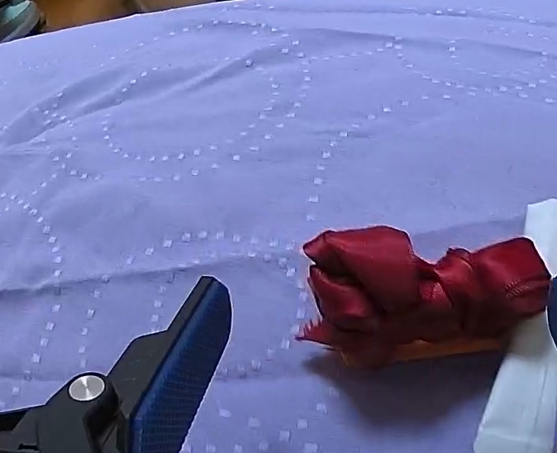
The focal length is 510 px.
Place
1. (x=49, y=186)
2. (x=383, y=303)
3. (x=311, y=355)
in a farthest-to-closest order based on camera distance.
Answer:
1. (x=49, y=186)
2. (x=311, y=355)
3. (x=383, y=303)

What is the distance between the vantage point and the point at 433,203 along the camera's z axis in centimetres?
19.2

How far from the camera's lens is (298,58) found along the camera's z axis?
276 mm

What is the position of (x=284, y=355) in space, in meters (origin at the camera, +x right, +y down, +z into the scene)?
(0.001, 0.043, 0.166)

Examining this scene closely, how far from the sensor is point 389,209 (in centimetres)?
19.5

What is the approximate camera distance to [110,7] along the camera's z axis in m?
1.981

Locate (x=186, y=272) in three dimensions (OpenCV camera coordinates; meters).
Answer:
(-0.036, 0.018, 0.195)

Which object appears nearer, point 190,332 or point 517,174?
point 190,332

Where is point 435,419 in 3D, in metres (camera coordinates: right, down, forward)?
(0.044, 0.060, 0.141)

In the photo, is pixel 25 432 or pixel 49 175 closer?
pixel 25 432

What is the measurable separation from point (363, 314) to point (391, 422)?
4.0 centimetres

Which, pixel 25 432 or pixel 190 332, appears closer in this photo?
pixel 25 432

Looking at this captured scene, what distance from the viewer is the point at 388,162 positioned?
21.1cm

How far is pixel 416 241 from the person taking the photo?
18.3 centimetres

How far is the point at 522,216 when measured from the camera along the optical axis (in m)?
0.179

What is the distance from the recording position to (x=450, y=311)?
0.129 m

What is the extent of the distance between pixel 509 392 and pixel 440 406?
22 millimetres

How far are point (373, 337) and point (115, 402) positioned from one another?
79mm

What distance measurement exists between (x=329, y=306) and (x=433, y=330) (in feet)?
0.095

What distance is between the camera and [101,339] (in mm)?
183

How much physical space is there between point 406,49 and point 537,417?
0.681ft

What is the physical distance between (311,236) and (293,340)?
1.72 inches

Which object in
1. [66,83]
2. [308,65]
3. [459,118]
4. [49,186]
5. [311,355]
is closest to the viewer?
[311,355]
